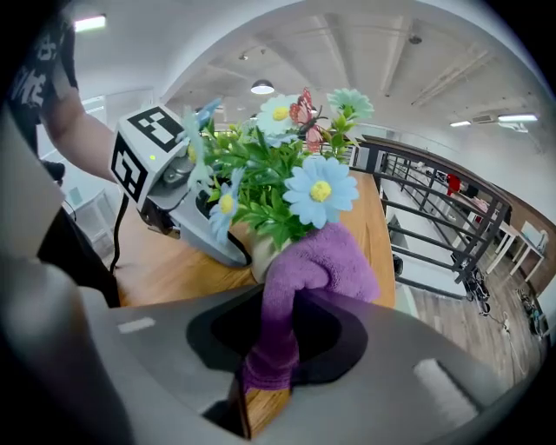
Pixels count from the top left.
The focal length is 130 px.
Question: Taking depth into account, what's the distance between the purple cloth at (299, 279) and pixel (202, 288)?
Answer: Approx. 12.5 cm

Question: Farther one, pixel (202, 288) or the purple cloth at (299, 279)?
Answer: Pixel (202, 288)

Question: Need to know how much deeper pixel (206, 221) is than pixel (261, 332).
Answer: Approx. 4.2 cm

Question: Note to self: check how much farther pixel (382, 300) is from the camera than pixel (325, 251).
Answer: Approx. 2.3 cm

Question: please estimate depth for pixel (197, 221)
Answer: Approx. 12.2 cm

